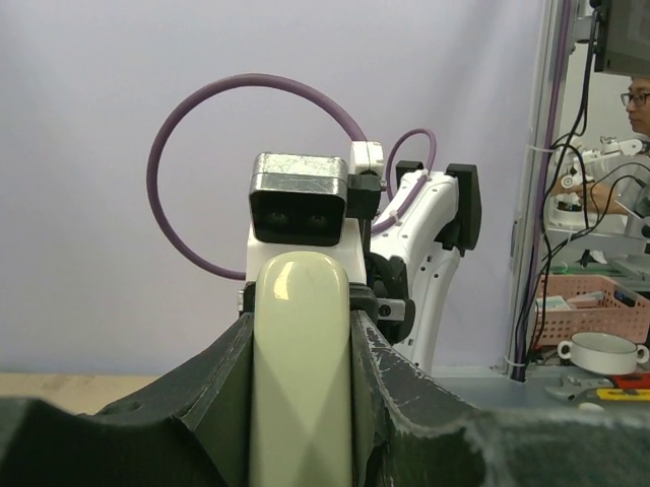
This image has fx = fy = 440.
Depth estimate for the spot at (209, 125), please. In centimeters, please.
Approximately 72.8 cm
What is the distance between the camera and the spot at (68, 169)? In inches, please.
Approximately 29.9 in
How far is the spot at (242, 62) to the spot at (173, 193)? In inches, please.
Approximately 9.8 in
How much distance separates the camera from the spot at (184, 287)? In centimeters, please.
Approximately 80.7 cm
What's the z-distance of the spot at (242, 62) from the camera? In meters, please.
Approximately 0.700 m
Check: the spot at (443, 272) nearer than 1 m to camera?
Yes
